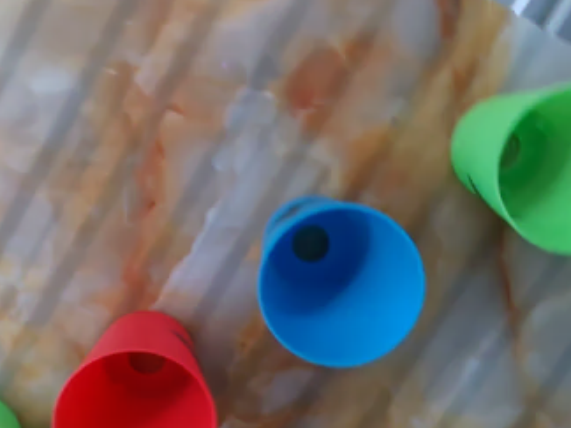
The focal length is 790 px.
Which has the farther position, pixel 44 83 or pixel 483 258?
pixel 483 258

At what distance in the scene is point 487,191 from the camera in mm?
369

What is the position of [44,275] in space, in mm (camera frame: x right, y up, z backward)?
(-134, -34, -434)

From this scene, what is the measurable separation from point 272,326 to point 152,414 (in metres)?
0.112

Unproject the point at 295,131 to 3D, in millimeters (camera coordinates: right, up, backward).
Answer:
(5, 45, -435)

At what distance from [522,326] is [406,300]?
5.04 inches

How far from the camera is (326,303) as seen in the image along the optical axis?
43.1 centimetres

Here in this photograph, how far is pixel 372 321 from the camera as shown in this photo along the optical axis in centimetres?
39.1

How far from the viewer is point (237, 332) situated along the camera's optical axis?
0.452 m

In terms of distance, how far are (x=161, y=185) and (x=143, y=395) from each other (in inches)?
4.72

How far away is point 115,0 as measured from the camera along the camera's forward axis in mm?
412

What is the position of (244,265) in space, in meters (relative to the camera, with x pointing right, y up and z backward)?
(-0.023, -0.029, -0.445)

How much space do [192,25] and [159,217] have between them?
10.4 cm

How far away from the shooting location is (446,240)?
1.492ft

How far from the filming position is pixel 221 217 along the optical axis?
43.9 centimetres

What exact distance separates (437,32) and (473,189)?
86mm

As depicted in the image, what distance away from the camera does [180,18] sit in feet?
1.368

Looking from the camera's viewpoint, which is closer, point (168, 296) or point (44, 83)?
point (44, 83)

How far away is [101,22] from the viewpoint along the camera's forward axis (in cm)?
41.3

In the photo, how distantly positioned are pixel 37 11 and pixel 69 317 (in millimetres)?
167

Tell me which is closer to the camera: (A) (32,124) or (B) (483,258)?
(A) (32,124)
